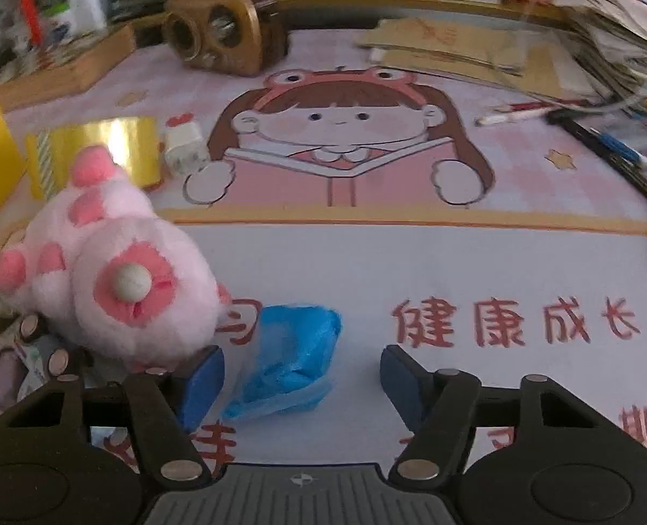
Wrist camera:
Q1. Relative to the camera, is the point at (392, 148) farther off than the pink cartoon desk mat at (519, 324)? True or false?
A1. True

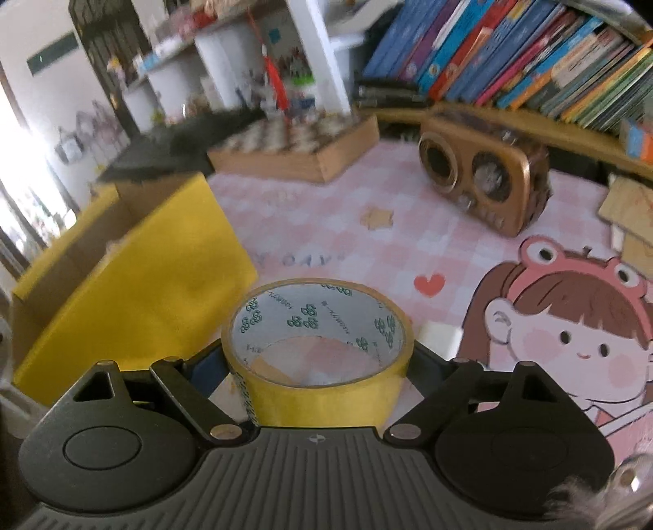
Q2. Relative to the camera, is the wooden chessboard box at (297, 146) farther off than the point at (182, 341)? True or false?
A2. True

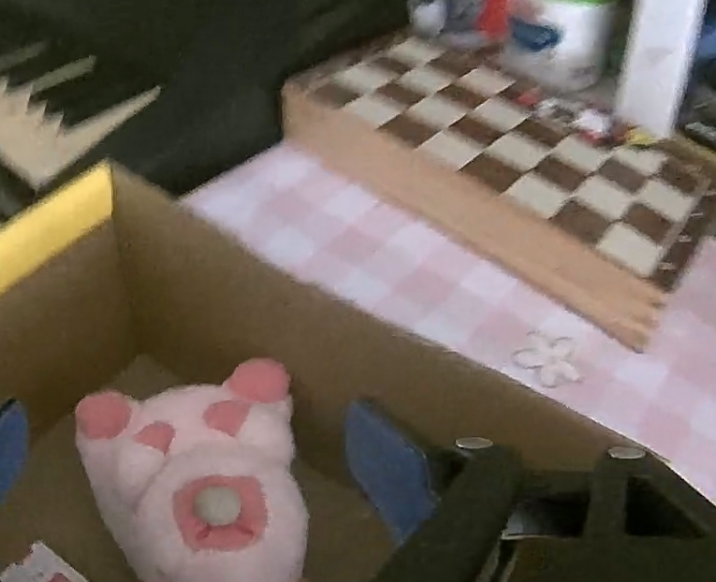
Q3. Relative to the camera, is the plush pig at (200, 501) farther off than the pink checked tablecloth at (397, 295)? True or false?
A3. False

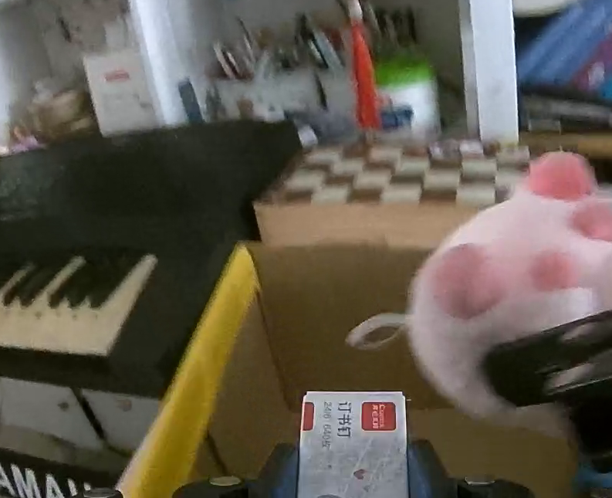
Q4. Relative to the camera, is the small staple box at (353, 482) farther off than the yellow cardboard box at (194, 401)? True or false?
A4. False

